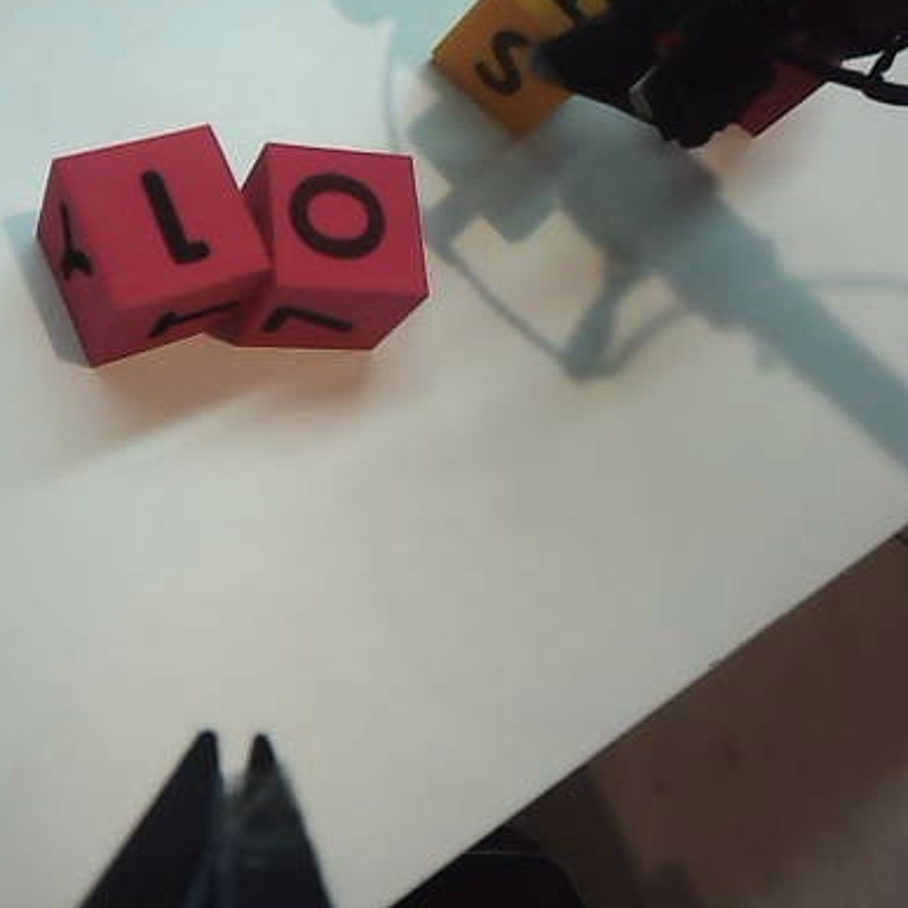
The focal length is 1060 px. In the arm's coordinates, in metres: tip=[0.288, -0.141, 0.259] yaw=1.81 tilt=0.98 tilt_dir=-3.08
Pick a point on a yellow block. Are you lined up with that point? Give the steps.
Yellow block: pixel (526, 17)
Where the gripper would land, going straight down: (69, 836)
Error right in the picture ≈ 0.122 m
Error up in the picture ≈ 0.274 m
Picture right, in the arm's axes = (cos(yaw), sin(yaw)) = (cos(1.81), sin(1.81)) = (-0.237, 0.972)
Picture up, in the arm's axes = (-sin(yaw), cos(yaw)) = (-0.972, -0.237)
Move = error right · picture right + error up · picture up = 0.122 · (-0.237, 0.972) + 0.274 · (-0.972, -0.237) = (-0.295, 0.054) m
Goal = tip + move = (0.288, -0.141) + (-0.295, 0.054) = (-0.007, -0.087) m
Length of the move = √((-0.295)² + 0.054²) = 0.300 m
Lined up (within 0.02 m)? 0.300 ≥ 0.02, so no
